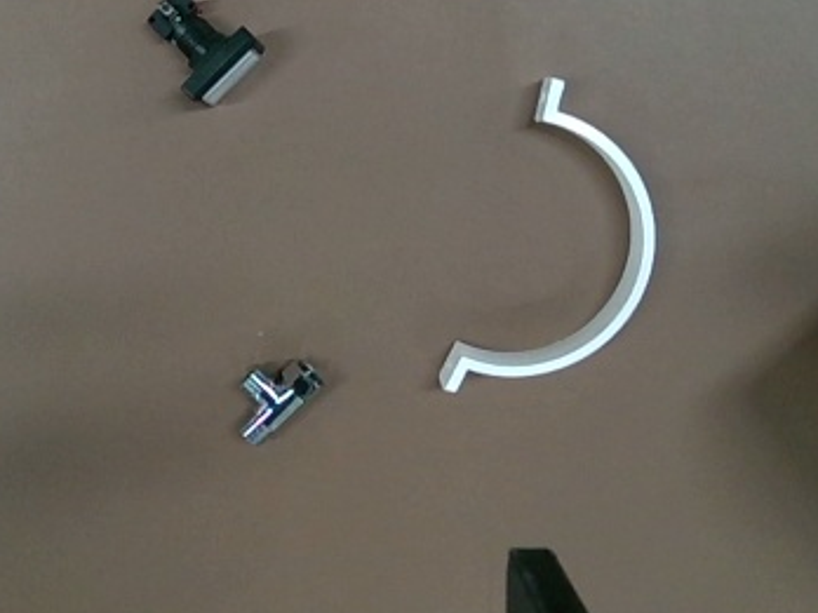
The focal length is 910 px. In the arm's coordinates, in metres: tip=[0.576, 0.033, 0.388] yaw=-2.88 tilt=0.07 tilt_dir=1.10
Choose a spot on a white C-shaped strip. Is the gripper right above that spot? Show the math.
White C-shaped strip: pixel (511, 365)
Where the gripper would land: (316, 236)
Error right in the image ≈ 0.116 m
Error up in the image ≈ -0.078 m
Image right, in the arm's axes = (cos(yaw), sin(yaw)) = (cos(-2.88), sin(-2.88)) = (-0.966, -0.259)
Image up, in the arm's axes = (-sin(yaw), cos(yaw)) = (0.259, -0.966)
Move = error right * image right + error up * image up = 0.116 * (-0.966, -0.259) + (-0.078) * (0.259, -0.966) = (-0.132, 0.045) m
New position = tip + move = (0.576, 0.033) + (-0.132, 0.045) = (0.444, 0.078) m
Distance to move = sqrt((-0.132)^2 + 0.045^2) = 0.139 m
Lined up (within 0.02 m)? 0.139 >= 0.02, so no
